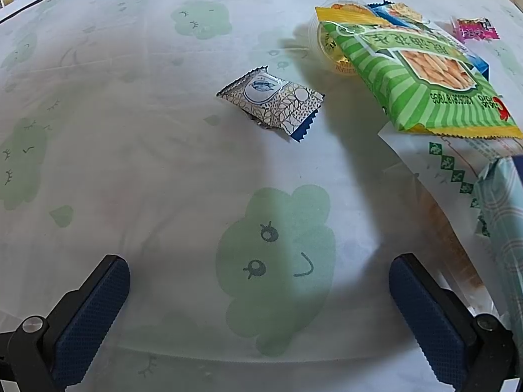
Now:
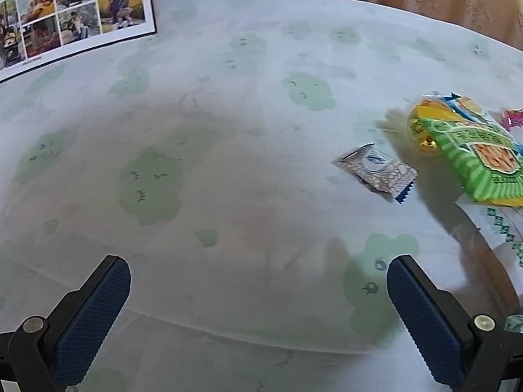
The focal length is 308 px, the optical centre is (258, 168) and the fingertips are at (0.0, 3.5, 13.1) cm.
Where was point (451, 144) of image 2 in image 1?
[363, 50]
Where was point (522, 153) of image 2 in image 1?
[479, 67]
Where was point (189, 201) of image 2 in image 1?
[49, 174]
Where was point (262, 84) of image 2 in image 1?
[150, 21]
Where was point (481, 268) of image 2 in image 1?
[428, 229]
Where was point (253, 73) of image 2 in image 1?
[142, 11]
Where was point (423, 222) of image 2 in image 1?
[336, 167]
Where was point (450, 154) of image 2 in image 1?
[362, 64]
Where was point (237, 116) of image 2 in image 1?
[114, 62]
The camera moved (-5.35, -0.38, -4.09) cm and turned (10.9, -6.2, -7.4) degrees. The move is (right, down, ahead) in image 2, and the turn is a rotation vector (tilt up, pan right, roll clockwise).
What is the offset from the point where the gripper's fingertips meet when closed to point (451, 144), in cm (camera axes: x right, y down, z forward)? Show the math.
Same point in image 1: (363, 50)
Lens distortion: too large to triangulate
Depth ≈ 15.8 cm
Right of the camera ≈ 11.5 cm
Down from the camera ≈ -1.4 cm
From the fingertips = (right, down, depth) - fingertips = (11.5, -1.4, 15.8) - (0.0, 3.5, 13.1) = (11.5, -4.9, 2.7) cm
Is that point where the fingertips would close? no
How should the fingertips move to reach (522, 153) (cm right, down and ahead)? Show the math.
Same point in image 1: (479, 67)
Lens distortion: too large to triangulate
Depth ≈ 18.7 cm
Right of the camera ≈ 22.1 cm
Down from the camera ≈ -1.3 cm
From the fingertips = (right, down, depth) - fingertips = (22.1, -1.3, 18.7) - (0.0, 3.5, 13.1) = (22.1, -4.8, 5.6) cm
Is that point where the fingertips would close? no
